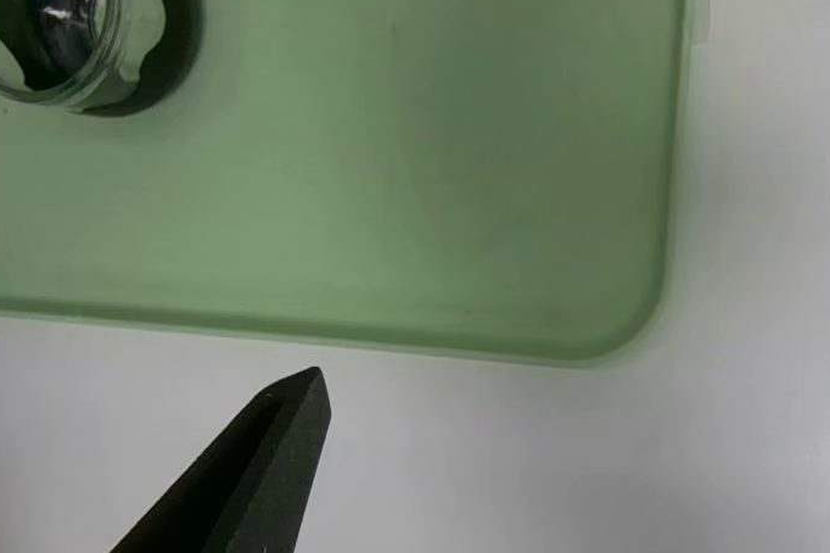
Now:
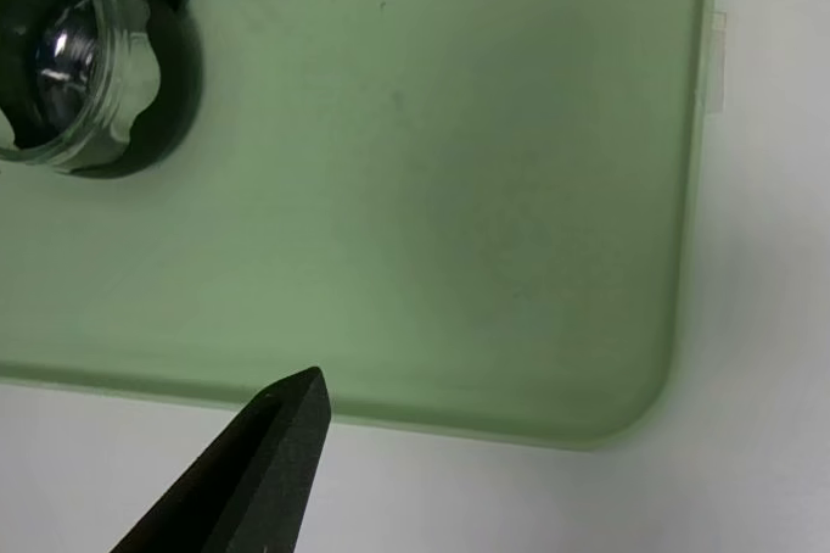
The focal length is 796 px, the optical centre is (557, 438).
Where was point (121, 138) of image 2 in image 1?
[130, 77]
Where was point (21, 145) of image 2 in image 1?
[33, 86]
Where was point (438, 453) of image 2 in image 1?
[445, 374]
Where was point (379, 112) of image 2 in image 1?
[376, 45]
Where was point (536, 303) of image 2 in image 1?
[533, 230]
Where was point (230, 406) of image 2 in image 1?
[246, 334]
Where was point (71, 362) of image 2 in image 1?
[89, 296]
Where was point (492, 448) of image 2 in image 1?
[495, 368]
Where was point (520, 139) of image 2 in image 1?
[514, 70]
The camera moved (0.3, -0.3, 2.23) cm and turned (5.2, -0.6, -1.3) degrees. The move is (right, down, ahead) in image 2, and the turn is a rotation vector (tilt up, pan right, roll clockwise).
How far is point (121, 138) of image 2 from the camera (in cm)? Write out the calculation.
In image 1: (130, 77)
Lens distortion: small
Corrected for the turn = (130, 77) rotated by (-5.2, 0.6, 1.3) degrees = (163, 154)
Parallax in x = 163 − 121 = 42 px
Pixels from centre = 163 − 557 = -394 px
Depth = (focal length × move right − pixels from centre × move ahead) ÷ parallax = (796 × 0.3 − (-394) × 2.23) ÷ 42 = (238.8 − (-878.62)) ÷ 42 = 1117.42 ÷ 42 = 26.6 cm
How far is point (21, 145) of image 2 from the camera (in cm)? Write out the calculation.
In image 1: (33, 86)
Lens distortion: small
Corrected for the turn = (33, 86) rotated by (-5.2, 0.6, 1.3) degrees = (70, 160)
Parallax in x = 70 − 21 = 49 px
Pixels from centre = 70 − 557 = -487 px
Depth = (focal length × move right − pixels from centre × move ahead) ÷ parallax = (796 × 0.3 − (-487) × 2.23) ÷ 49 = (238.8 − (-1086.01)) ÷ 49 = 1324.81 ÷ 49 = 27.0 cm
